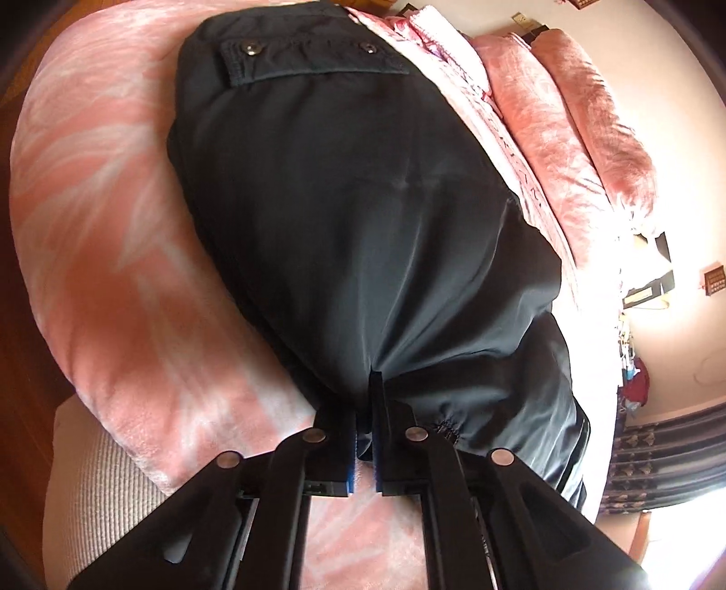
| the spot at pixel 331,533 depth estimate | 10.1 cm. |
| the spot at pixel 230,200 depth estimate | 9.1 cm. |
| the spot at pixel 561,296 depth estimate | 36.7 cm. |
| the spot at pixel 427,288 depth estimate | 12.1 cm. |
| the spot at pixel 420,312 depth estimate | 11.9 cm. |
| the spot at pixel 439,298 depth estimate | 12.4 cm. |
